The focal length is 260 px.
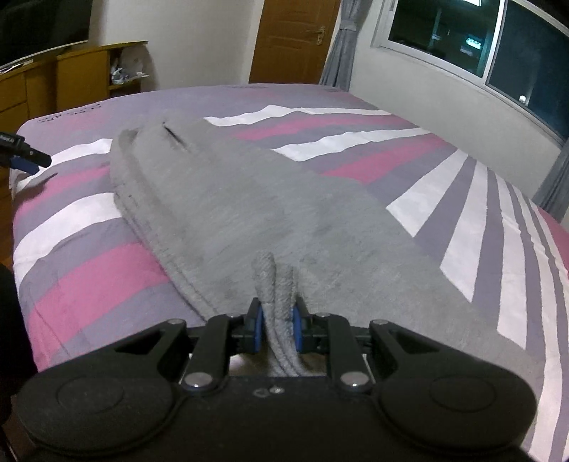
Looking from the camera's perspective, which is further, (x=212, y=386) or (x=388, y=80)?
(x=388, y=80)

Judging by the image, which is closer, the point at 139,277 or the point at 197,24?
the point at 139,277

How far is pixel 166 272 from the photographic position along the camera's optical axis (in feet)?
0.562

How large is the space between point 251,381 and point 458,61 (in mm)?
2113

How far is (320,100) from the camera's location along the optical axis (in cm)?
82.0

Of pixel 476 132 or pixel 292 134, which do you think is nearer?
pixel 292 134

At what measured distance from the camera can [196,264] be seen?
6.75 inches

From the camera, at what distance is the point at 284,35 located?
175.8 cm

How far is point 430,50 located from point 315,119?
1586 mm

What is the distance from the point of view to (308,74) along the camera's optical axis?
182.7 cm

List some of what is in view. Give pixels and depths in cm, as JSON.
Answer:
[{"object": "striped bed", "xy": [89, 270], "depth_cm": 16.1}]

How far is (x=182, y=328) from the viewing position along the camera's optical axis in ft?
0.276

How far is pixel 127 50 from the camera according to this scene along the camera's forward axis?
3.760 ft

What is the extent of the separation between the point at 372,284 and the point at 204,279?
0.395 feet

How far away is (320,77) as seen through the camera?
1.694 metres

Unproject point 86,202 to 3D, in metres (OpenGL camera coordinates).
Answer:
(-0.209, 0.042, -0.217)

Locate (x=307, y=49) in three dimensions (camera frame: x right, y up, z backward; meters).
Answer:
(0.196, 1.588, -1.718)

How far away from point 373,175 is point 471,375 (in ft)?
1.324
